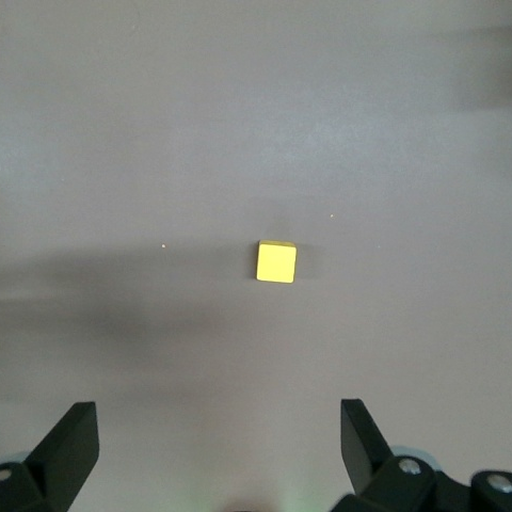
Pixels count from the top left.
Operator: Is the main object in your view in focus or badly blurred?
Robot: In focus
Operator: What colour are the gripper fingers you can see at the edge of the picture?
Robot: The gripper fingers are black.
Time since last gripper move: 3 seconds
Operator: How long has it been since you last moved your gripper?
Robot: 3 seconds
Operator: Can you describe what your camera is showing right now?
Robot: A small yellow block sits on a plain grey surface, with two black gripper fingers visible at the bottom corners.
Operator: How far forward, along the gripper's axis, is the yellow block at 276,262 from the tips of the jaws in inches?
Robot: 15.8 inches
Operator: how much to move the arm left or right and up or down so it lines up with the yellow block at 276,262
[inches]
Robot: Right by 2.2 inches / up by 0.2 inches
